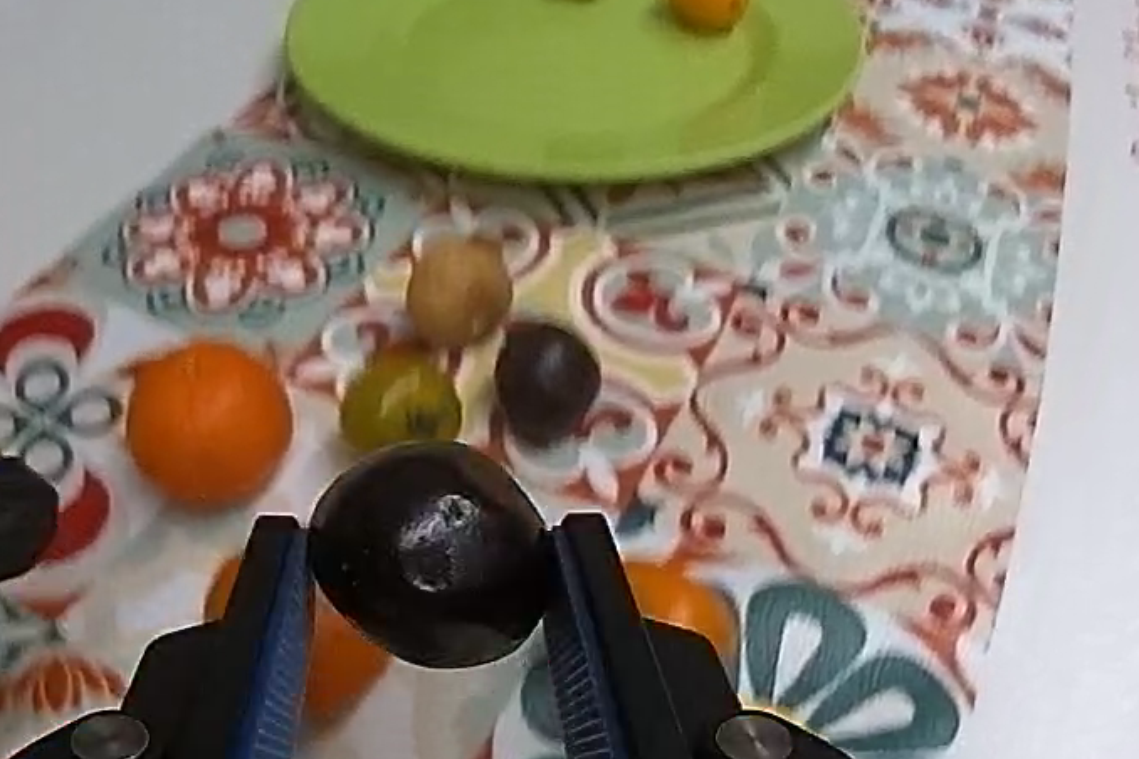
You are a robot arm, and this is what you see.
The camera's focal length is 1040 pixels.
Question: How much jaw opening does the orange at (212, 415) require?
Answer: roughly 3.9 cm

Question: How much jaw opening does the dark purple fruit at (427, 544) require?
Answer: roughly 2.8 cm

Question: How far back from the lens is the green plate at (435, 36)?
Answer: Depth: 40.7 cm.

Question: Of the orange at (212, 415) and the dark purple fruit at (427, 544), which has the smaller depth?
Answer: Should be the dark purple fruit.

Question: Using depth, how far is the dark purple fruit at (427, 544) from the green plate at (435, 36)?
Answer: I'd say 32.3 cm.

